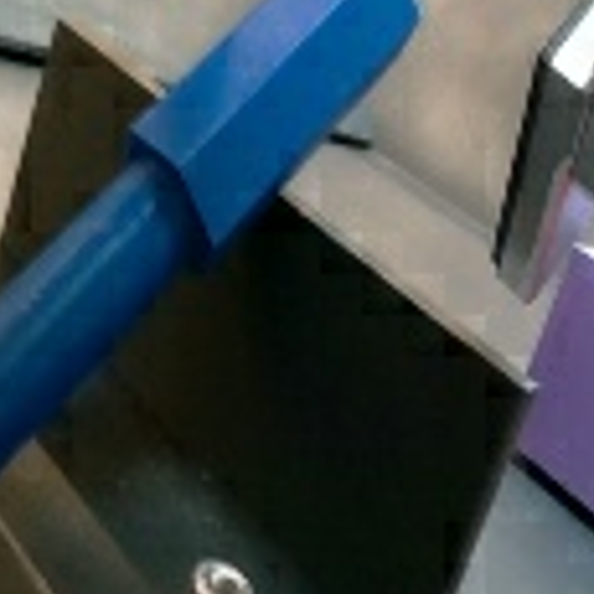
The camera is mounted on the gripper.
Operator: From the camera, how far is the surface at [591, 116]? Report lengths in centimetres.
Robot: 9.8
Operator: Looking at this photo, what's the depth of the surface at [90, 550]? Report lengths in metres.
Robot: 0.122
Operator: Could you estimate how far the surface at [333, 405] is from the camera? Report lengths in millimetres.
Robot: 137
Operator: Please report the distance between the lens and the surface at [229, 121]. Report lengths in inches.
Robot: 4.9
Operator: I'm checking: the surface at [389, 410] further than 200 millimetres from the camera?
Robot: no
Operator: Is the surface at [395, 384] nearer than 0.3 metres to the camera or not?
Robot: yes
